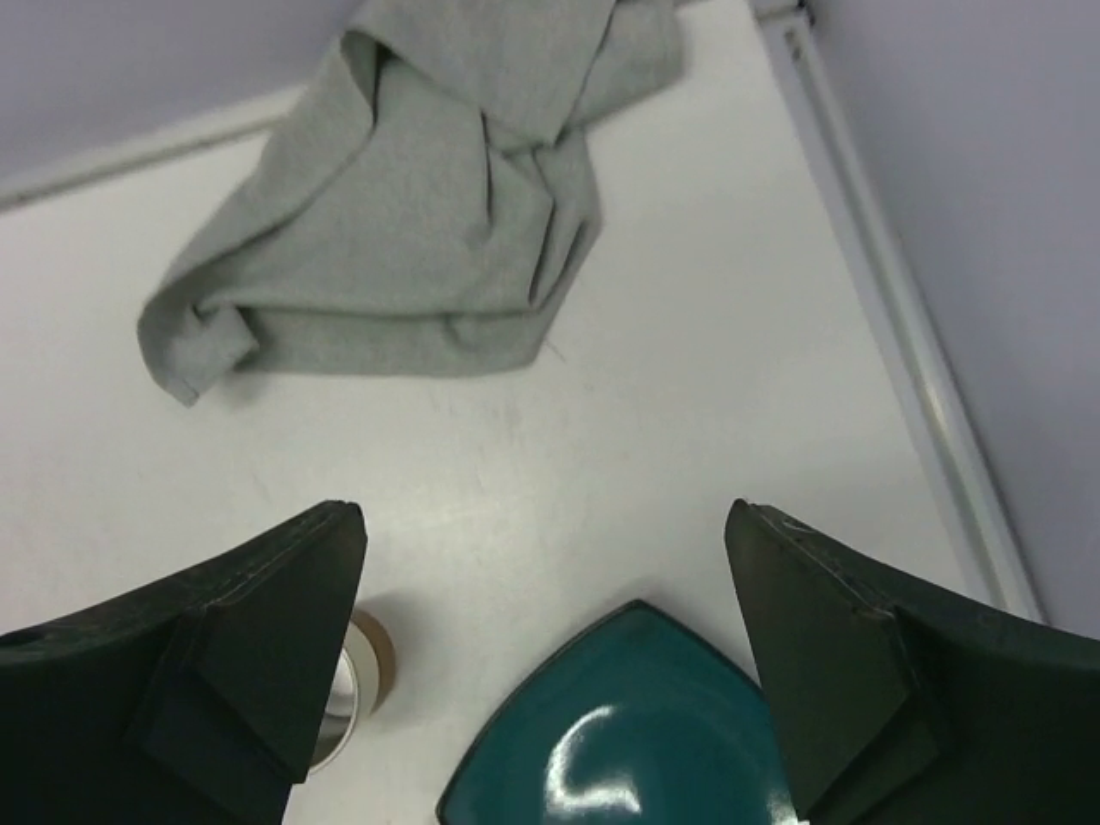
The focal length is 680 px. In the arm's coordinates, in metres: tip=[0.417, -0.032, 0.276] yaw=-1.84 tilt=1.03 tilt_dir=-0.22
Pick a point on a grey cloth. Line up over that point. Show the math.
Grey cloth: at (409, 227)
Where the gripper would land: (573, 512)
Offset right in the image ≈ -0.105 m
Offset up in the image ≈ 0.183 m
Image right, in the arm's axes = (cos(yaw), sin(yaw)) = (cos(-1.84), sin(-1.84)) = (-0.266, -0.964)
Image up, in the arm's axes = (-sin(yaw), cos(yaw)) = (0.964, -0.266)
Move = offset right × image right + offset up × image up = -0.105 × (-0.266, -0.964) + 0.183 × (0.964, -0.266) = (0.204, 0.053) m
Goal = tip + move = (0.417, -0.032) + (0.204, 0.053) = (0.621, 0.021) m
Length of the move = √(0.204² + 0.053²) = 0.211 m
Lined up to begin with (within 0.02 m)? 0.211 ≥ 0.02, so no
